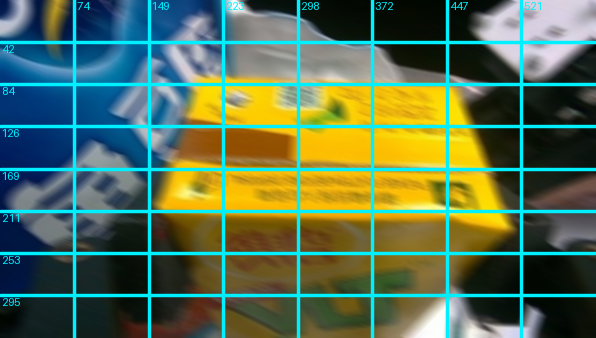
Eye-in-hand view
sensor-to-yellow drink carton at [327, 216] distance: 6.1 cm
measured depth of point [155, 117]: 12.6 cm
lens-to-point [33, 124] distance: 8.6 cm
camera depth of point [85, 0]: 10.4 cm
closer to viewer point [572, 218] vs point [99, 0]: point [99, 0]
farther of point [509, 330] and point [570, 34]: point [509, 330]
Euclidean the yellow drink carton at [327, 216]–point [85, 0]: 10.1 cm
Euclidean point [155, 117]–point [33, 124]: 4.3 cm
